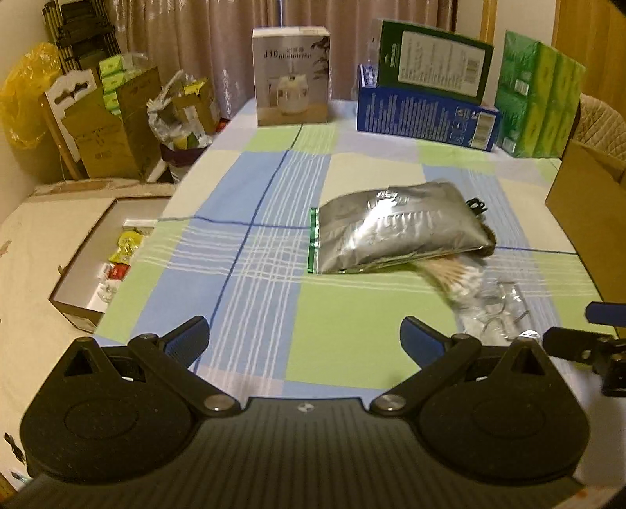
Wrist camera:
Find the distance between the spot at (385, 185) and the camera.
38.5 centimetres.
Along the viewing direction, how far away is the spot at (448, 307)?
25.0 centimetres.
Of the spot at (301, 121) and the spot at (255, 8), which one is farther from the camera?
The spot at (255, 8).
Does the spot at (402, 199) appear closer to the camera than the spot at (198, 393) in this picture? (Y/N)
N.
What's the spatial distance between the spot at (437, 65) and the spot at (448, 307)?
40.0 centimetres.
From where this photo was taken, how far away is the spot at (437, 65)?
38.7 centimetres.
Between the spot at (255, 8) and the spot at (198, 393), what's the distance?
156.5 centimetres.
